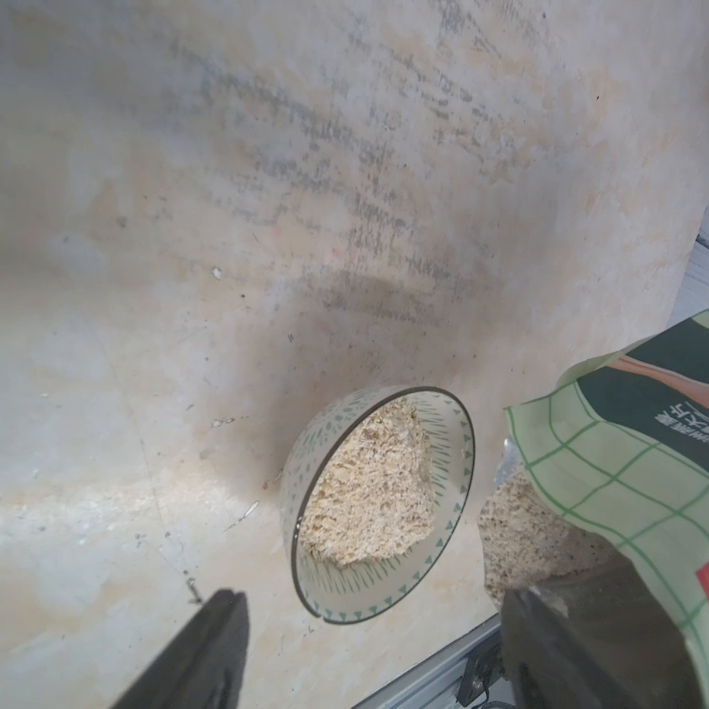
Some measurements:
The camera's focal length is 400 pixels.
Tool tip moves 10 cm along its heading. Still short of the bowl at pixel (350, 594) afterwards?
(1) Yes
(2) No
2

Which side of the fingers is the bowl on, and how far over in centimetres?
Left 0.5 cm.

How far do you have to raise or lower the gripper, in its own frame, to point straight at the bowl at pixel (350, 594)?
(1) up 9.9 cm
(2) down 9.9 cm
2

